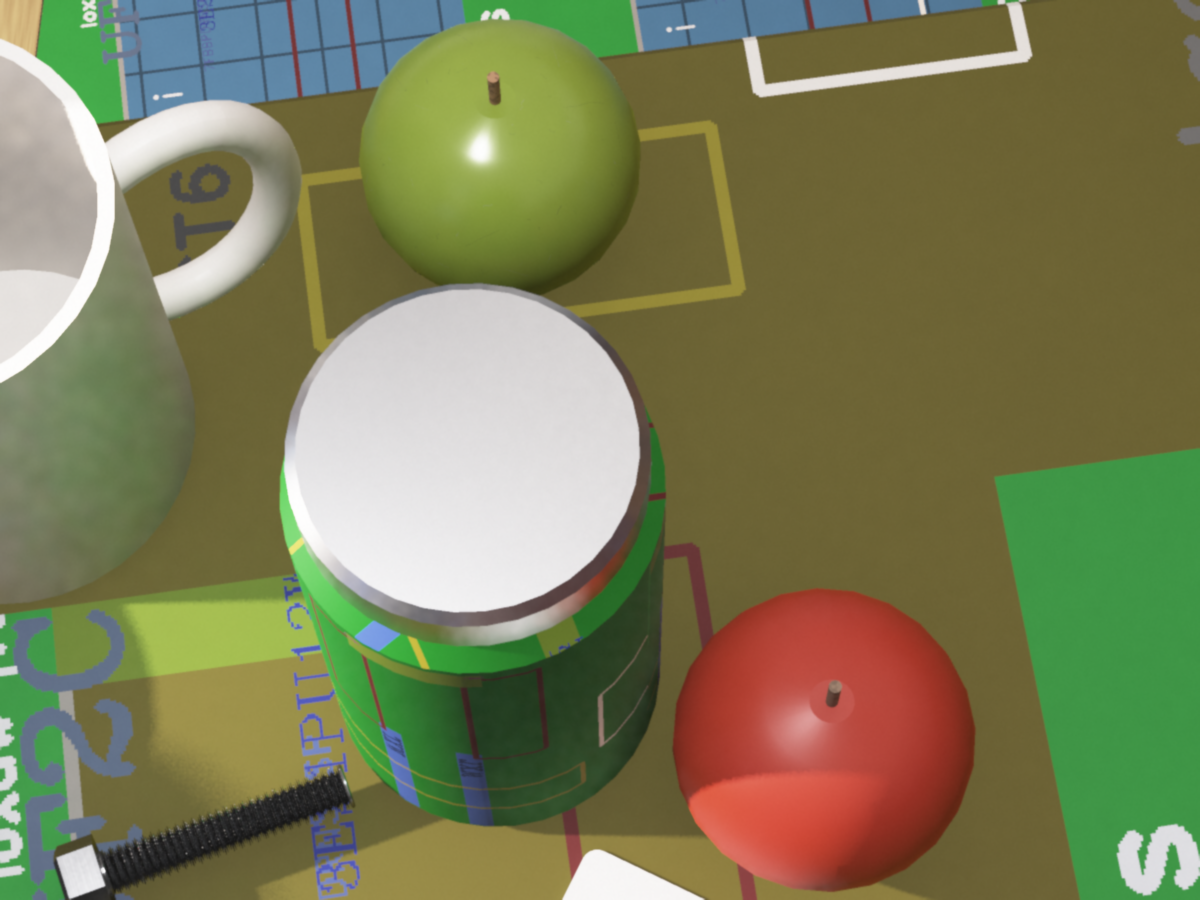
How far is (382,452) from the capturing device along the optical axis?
0.513 m

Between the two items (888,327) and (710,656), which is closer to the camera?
(710,656)

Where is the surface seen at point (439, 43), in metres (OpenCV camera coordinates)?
(-0.034, -0.086, 0.640)

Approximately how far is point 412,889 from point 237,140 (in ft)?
0.522

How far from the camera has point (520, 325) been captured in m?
0.521

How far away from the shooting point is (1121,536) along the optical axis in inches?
25.67

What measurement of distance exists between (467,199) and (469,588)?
144 mm

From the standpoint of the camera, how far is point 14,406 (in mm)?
556

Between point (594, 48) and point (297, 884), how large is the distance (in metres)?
1.098

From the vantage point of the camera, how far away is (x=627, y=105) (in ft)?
2.123

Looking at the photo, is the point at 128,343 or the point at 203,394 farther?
the point at 203,394

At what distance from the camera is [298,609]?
64.8 cm

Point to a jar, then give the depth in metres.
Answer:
[481, 549], 0.507 metres

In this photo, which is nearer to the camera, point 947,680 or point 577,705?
point 577,705

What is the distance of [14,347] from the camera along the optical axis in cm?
66.4

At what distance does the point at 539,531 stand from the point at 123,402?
4.82 inches

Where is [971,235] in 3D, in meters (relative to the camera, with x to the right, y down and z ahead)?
(0.083, -0.048, 0.678)

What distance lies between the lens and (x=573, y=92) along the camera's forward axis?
2.075ft
